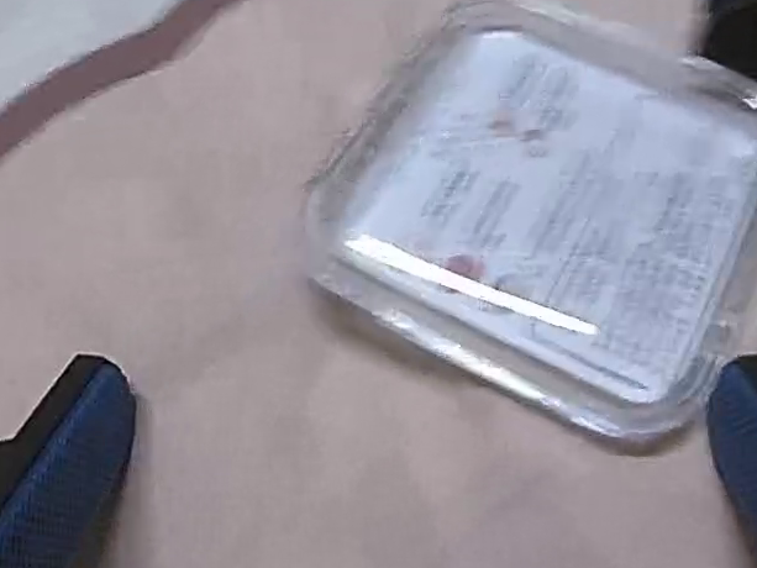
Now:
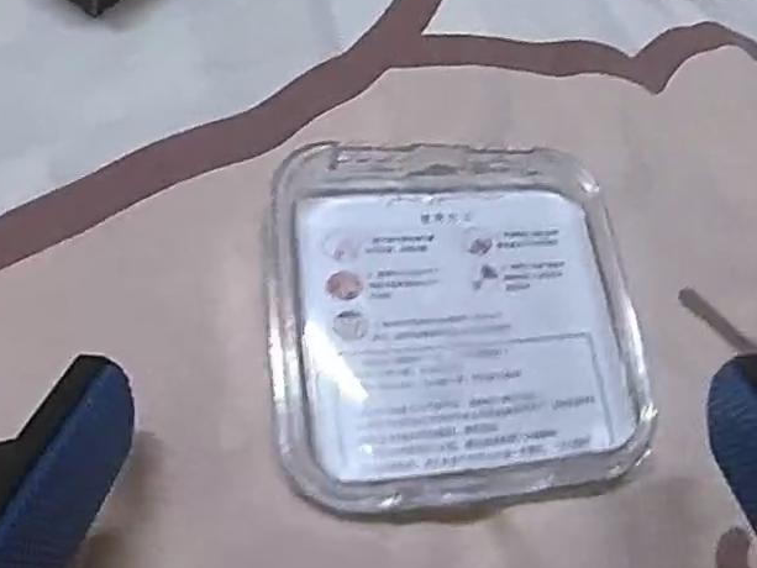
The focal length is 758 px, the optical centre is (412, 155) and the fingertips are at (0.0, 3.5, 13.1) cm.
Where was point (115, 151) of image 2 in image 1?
[11, 91]
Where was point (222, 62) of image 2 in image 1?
out of view
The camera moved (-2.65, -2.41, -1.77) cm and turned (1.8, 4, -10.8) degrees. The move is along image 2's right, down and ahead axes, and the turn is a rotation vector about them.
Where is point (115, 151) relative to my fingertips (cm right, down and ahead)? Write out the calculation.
In image 1: (11, 91)
Lens distortion: too large to triangulate
Depth by eye ~ 15.9 cm
Right of the camera ~ -6.6 cm
Down from the camera ~ -0.1 cm
Offset = (right, down, depth) - fingertips = (-6.6, -0.1, 15.9) - (0.0, 3.5, 13.1) = (-6.6, -3.6, 2.8) cm
Between the fingers? no
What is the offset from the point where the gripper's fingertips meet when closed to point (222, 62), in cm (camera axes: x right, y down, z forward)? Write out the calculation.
In image 1: out of view, so can't triangulate
Depth by eye ~ 17.9 cm
Right of the camera ~ -4.6 cm
Down from the camera ~ -2.3 cm
Offset = (right, down, depth) - fingertips = (-4.6, -2.3, 17.9) - (0.0, 3.5, 13.1) = (-4.6, -5.8, 4.8) cm
Between the fingers? no
